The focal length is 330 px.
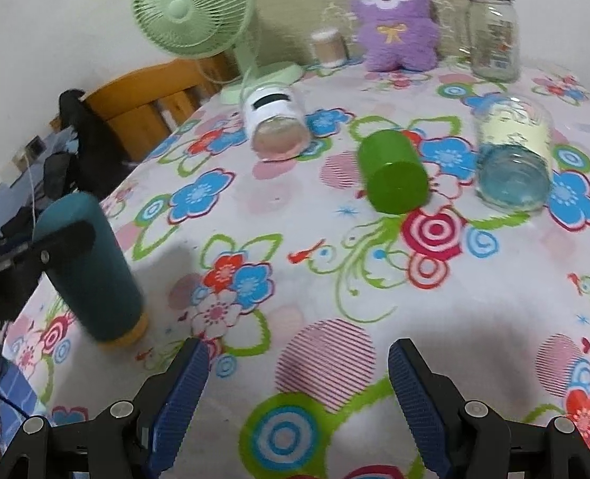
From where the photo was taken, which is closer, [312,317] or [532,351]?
[532,351]

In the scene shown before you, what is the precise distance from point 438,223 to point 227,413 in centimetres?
19.4

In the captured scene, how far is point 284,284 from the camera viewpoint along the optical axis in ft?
0.751

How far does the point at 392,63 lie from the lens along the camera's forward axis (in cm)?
45.7

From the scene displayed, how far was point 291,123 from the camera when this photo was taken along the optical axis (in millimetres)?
312

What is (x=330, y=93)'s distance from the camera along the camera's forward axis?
45.9 centimetres

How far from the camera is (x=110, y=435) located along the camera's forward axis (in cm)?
5.6

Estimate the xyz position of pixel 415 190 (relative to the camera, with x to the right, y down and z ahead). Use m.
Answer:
(0.088, -0.037, 0.227)

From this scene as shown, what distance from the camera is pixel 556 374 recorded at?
0.122 meters

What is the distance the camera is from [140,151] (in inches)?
39.46

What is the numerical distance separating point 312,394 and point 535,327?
13.7cm

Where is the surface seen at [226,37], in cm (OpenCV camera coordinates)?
(-11.2, -33.5, 45.4)

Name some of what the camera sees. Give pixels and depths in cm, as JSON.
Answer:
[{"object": "flower-patterned tablecloth", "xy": [485, 321], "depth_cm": 16.1}, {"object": "green plastic cup", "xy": [393, 174], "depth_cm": 21.8}, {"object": "white-wrapped jar", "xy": [274, 121], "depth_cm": 30.8}, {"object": "pale label", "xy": [522, 126], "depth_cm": 17.5}]

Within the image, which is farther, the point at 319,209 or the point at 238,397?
the point at 319,209

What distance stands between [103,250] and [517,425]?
22.4 centimetres

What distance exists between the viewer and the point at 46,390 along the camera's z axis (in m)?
0.222

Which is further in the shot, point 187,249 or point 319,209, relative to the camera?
point 187,249

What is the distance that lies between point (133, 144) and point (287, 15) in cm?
70.2
